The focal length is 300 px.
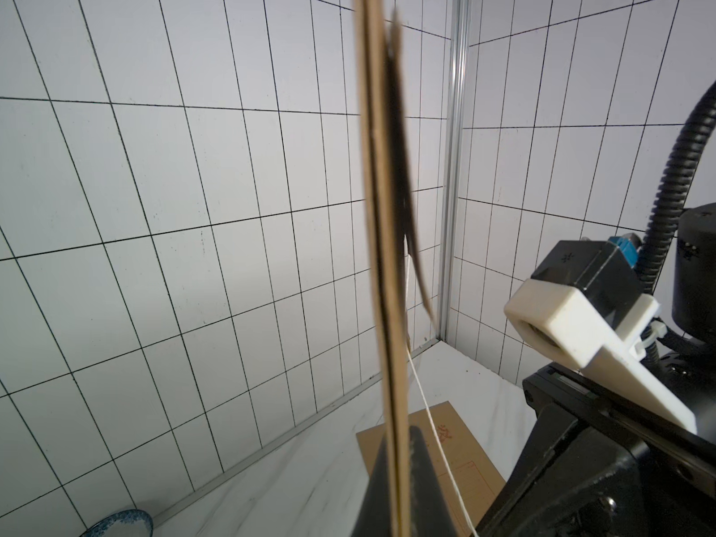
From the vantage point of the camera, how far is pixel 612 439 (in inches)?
4.88

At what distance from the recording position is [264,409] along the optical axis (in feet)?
2.160

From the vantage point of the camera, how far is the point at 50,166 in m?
0.394

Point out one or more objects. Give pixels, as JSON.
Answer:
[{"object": "file bag", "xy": [385, 232]}]

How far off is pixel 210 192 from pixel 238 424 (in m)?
0.427

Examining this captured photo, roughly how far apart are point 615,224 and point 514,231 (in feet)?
0.668

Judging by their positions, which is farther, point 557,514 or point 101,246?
point 101,246

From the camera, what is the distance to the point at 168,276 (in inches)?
19.38

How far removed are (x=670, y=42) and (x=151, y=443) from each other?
3.379 ft

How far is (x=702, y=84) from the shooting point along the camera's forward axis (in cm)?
39.3

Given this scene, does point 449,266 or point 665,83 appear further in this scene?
point 449,266

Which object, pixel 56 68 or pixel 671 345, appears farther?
pixel 56 68

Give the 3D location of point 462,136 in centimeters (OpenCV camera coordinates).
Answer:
(27.4, -31.7, 74.9)

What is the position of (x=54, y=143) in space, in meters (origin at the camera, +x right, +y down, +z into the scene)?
(-0.345, -0.134, 0.390)

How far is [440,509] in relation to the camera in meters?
0.062

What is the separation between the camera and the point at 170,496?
588 mm

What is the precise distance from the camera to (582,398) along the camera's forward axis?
0.151m

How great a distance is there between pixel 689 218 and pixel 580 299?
109mm
